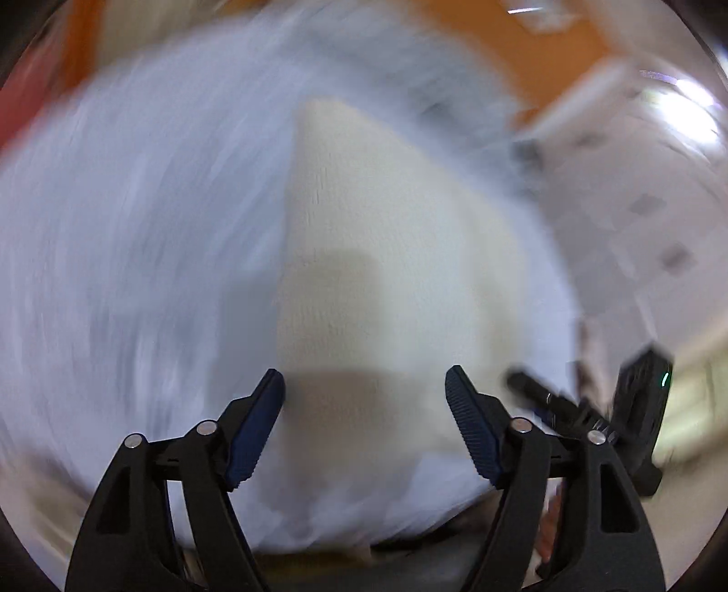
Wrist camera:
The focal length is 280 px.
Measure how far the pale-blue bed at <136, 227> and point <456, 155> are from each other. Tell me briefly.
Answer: Estimated: 42.1 in.
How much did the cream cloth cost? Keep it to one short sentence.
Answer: I can't tell its price from a photo.
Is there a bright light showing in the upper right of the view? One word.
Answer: Yes
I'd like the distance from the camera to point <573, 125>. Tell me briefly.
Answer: It's 63.0 in away.
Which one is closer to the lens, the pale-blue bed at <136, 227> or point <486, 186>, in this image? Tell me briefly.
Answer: The pale-blue bed at <136, 227> is the nearer one.
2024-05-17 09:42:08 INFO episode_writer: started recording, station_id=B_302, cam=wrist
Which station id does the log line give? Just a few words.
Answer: Station B_302
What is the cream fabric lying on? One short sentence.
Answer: It's lying on a pale bluish-white surface.
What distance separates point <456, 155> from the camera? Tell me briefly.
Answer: It's roughly 37.7 in from the lens.
